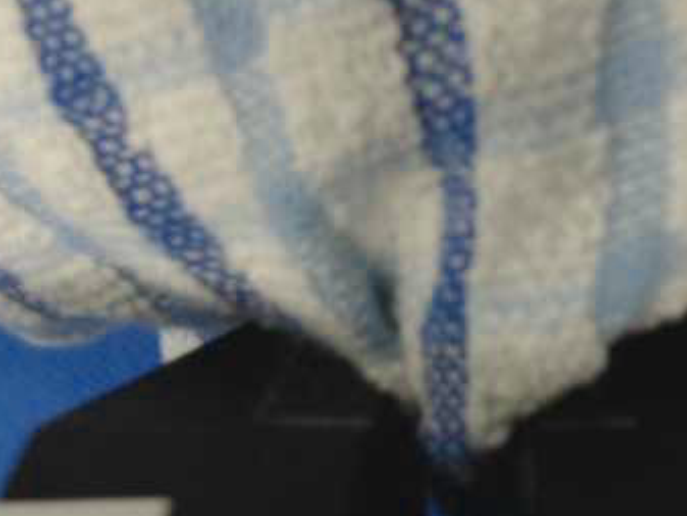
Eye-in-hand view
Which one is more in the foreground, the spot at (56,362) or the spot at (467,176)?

the spot at (467,176)

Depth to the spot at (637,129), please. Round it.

9 cm

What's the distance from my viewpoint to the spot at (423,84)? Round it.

9 cm

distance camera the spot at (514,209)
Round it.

9 cm

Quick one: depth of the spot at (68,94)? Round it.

9 cm

